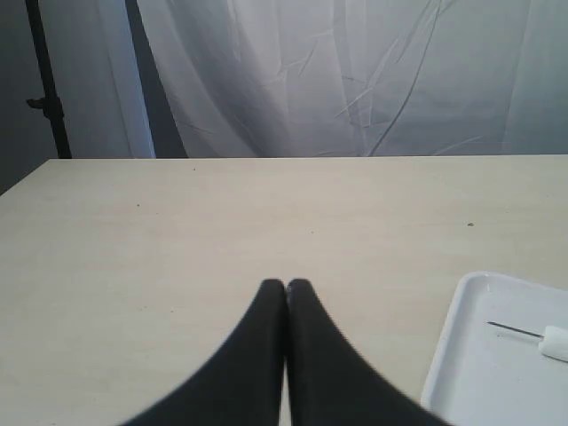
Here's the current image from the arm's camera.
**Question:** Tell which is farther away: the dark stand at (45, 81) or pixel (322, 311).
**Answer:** dark stand at (45, 81)

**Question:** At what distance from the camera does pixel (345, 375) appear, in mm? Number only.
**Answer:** 73

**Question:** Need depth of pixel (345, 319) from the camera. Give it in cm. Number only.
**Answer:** 37.9

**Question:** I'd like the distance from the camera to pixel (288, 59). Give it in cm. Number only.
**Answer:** 77.9

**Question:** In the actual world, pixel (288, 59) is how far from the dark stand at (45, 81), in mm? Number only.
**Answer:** 417

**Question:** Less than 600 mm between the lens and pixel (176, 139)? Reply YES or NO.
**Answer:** NO

